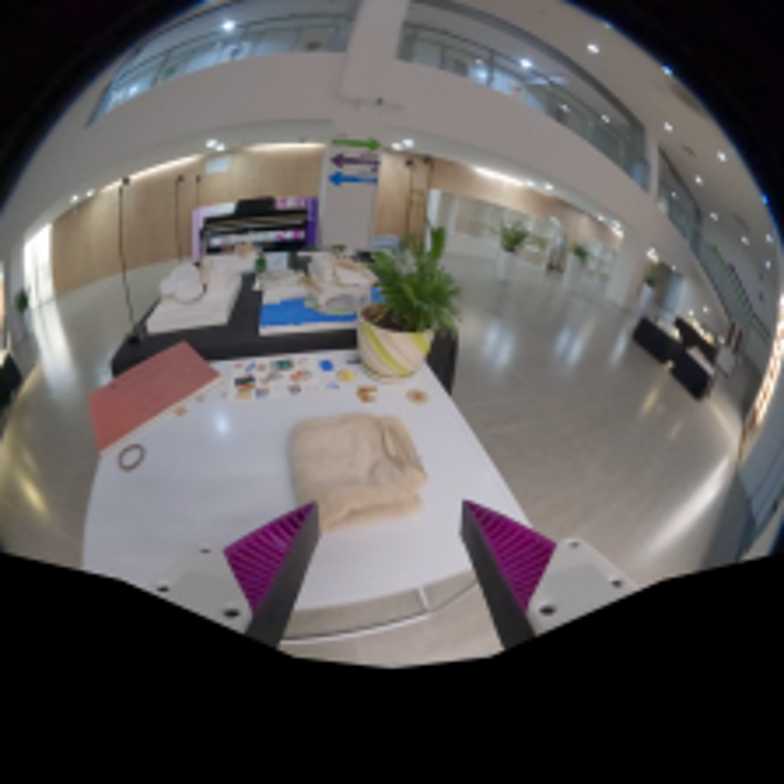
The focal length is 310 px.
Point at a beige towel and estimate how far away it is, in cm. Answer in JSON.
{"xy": [355, 470], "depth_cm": 47.3}
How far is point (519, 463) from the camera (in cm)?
169.3
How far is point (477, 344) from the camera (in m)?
2.820
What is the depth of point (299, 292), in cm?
108.9
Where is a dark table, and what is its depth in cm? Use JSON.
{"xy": [218, 344], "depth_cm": 81.9}
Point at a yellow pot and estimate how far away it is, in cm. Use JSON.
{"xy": [404, 323], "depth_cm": 69.5}
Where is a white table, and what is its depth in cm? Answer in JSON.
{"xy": [176, 491], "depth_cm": 40.7}
